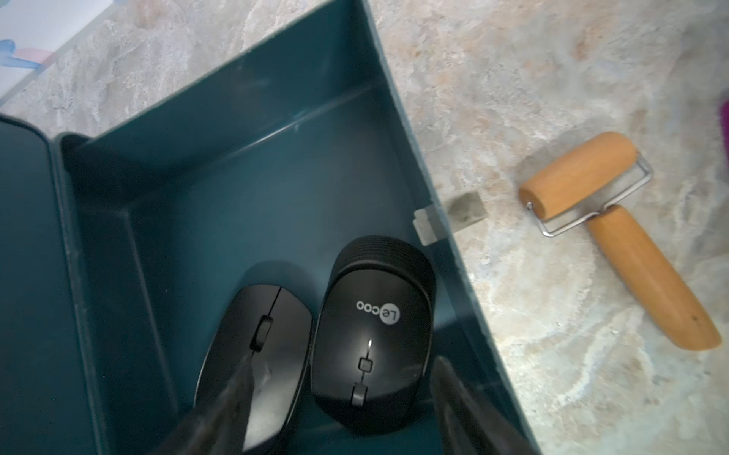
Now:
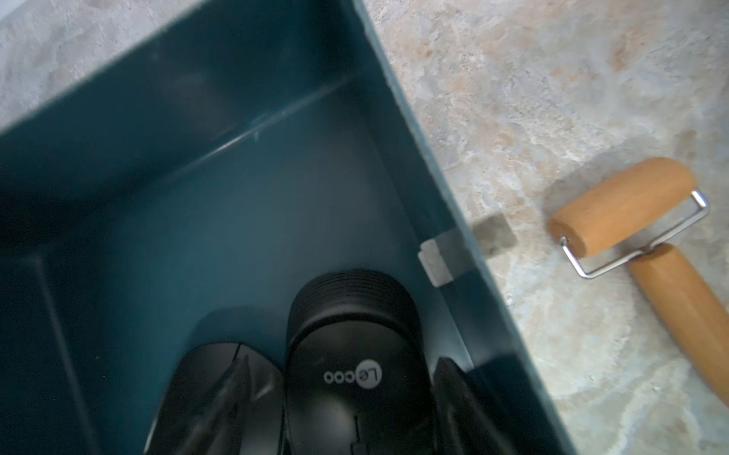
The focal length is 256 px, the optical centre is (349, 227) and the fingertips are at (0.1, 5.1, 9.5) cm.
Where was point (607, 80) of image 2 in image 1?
[570, 69]
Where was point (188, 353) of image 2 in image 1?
[239, 291]
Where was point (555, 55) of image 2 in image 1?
[525, 50]
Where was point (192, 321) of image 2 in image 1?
[241, 269]
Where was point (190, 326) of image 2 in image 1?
[240, 272]
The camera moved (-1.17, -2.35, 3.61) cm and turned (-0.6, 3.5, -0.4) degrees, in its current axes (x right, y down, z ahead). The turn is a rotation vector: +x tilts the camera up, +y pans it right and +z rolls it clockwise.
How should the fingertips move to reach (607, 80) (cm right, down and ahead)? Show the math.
In image 1: (570, 69)
Lens distortion: small
With the camera's turn undone = (570, 69) rotated by (0.6, -3.5, 0.4) degrees = (546, 75)
Parallax in x = 546 - 607 = -61 px
Pixels from centre = 546 - 349 = 197 px
Depth = (focal length * move right - pixels from centre * move ahead) / parallax = (256 * (-1.17) - 197 * 3.61) / (-61) = (-299.52 - 711.17) / (-61) = -1010.69 / (-61) = 16.6 cm
Right of the camera: about 16.8 cm
Down from the camera: about -9.0 cm
Offset = (right, down, depth) - fingertips = (16.8, -9.0, 16.6) - (0.1, 5.1, 9.5) = (16.7, -14.1, 7.1) cm
Between the fingers? no
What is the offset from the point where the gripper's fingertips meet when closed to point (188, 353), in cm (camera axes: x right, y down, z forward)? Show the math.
In image 1: (239, 291)
Lens distortion: small
With the camera's turn undone = (239, 291) rotated by (0.6, -3.5, 0.4) degrees = (220, 289)
Parallax in y = 289 - 353 = -64 px
Pixels from centre = 289 - 227 = 62 px
Depth = (focal length * move down - pixels from centre * move ahead) / parallax = (256 * (-2.35) - 62 * 3.61) / (-64) = (-601.6 - 223.82) / (-64) = -825.42 / (-64) = 12.9 cm
Right of the camera: about -8.1 cm
Down from the camera: about 5.9 cm
Offset = (right, down, depth) - fingertips = (-8.1, 5.9, 12.9) - (0.1, 5.1, 9.5) = (-8.2, 0.8, 3.4) cm
Between the fingers? no
